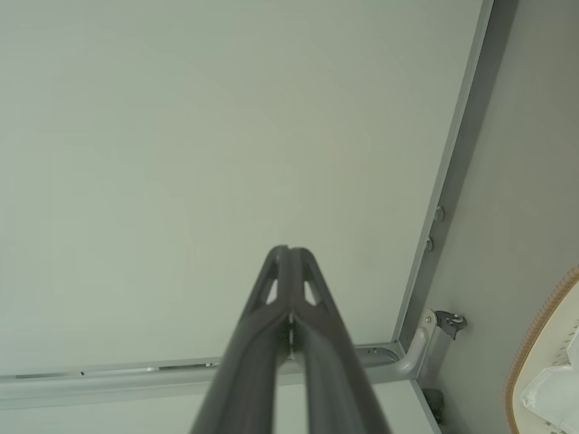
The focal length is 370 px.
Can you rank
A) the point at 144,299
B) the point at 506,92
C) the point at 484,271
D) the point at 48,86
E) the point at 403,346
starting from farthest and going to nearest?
the point at 403,346, the point at 144,299, the point at 484,271, the point at 506,92, the point at 48,86

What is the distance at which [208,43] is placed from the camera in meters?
0.60

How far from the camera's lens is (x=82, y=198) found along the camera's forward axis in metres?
0.69

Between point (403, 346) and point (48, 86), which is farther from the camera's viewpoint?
point (403, 346)

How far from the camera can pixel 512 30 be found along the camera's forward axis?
0.65 metres

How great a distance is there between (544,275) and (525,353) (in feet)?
0.66

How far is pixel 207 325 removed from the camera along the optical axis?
0.90 metres

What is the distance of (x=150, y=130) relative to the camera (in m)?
0.66

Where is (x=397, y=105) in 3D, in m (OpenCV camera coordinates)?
(0.199, -0.206, 0.687)

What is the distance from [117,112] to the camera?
632mm

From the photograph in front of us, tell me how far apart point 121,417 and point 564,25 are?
1.10m

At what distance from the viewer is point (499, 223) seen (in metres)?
0.70

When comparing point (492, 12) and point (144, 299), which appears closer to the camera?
point (492, 12)

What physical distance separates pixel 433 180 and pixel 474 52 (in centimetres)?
24.6

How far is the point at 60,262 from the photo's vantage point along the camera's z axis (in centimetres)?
76.2

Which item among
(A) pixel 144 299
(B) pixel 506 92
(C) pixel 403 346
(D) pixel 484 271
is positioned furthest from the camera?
(C) pixel 403 346

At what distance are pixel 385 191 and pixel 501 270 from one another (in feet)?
0.87

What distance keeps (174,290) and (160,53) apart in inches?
19.80

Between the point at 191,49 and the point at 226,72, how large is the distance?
0.07 metres

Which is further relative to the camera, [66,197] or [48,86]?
[66,197]

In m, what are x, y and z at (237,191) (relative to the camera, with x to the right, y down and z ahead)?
(-0.104, -0.052, 0.735)

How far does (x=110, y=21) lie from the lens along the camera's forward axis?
56.7 centimetres

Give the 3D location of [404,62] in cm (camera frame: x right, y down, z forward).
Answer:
(20.1, -27.0, 64.9)
